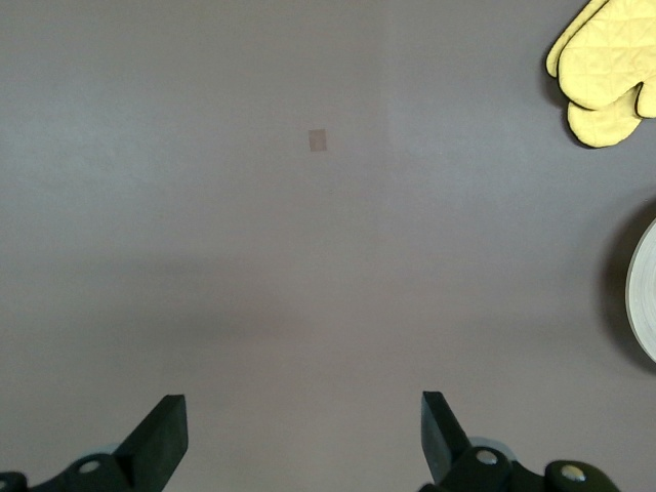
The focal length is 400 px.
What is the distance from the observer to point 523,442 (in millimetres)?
615

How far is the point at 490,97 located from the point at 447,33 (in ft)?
0.347

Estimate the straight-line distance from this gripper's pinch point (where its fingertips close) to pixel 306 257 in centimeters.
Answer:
41.7

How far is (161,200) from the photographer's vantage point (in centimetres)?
56.8

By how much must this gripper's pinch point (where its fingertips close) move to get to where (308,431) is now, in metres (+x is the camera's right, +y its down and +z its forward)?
(-0.026, 0.218, 0.450)

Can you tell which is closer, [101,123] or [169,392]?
[101,123]

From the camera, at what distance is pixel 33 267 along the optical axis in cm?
58.2

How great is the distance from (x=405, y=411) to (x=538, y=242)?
32.2cm

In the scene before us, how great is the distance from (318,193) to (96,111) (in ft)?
1.087

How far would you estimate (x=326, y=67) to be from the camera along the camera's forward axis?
0.544 m

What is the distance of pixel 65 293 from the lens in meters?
0.587

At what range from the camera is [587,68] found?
517mm

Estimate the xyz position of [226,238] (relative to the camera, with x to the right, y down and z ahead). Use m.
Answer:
(-0.152, -0.018, 0.574)

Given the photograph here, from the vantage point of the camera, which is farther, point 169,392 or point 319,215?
point 169,392

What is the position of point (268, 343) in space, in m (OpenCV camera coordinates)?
(-0.095, 0.140, 0.595)

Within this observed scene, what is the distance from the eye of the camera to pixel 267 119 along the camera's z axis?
552 millimetres

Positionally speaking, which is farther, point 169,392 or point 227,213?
point 169,392

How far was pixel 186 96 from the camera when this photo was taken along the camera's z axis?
549 millimetres

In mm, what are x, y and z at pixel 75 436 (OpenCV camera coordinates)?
(-401, 291, 616)

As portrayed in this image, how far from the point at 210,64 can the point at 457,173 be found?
376 millimetres

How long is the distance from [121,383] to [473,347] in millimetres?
538

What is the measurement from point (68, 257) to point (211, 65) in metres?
0.349

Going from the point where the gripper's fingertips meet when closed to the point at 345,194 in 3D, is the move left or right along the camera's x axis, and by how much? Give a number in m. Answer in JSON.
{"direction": "right", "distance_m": 0.031}

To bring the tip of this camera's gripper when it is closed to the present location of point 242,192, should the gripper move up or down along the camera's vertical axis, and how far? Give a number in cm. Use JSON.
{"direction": "up", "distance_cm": 14.5}

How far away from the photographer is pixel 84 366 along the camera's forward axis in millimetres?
602
